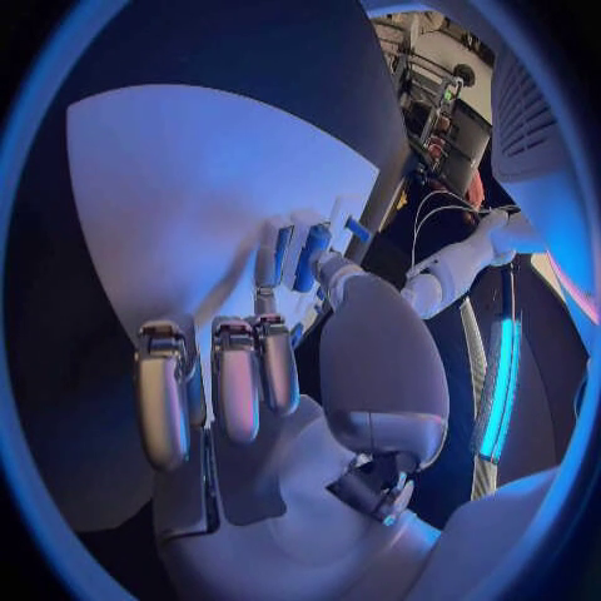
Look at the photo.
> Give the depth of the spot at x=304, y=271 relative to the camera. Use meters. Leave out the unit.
0.167
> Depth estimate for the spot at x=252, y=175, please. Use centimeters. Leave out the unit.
9.1
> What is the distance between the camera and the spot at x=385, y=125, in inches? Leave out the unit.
7.4
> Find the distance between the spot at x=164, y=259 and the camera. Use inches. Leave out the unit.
2.9
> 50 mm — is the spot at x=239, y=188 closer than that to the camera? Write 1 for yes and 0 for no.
0
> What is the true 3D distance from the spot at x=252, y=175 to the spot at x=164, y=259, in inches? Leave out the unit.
2.5
